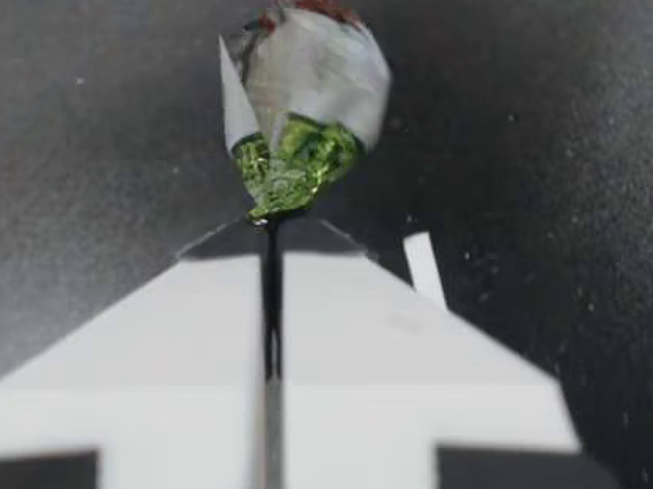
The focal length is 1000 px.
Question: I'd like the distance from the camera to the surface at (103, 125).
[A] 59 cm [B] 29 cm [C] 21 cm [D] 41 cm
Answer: D

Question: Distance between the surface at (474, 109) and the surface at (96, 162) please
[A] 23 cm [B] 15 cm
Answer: B

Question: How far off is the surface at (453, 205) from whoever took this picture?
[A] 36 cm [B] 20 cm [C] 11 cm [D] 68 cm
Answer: A

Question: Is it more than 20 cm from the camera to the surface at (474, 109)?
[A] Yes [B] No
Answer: A

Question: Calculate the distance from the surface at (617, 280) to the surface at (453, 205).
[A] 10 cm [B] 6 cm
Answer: B

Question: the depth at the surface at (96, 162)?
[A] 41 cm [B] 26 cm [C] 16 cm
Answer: A

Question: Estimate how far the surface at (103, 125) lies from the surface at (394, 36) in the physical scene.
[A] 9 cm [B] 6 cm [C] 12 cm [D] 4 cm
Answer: C

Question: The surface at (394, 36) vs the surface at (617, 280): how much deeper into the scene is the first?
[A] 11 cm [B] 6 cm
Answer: B

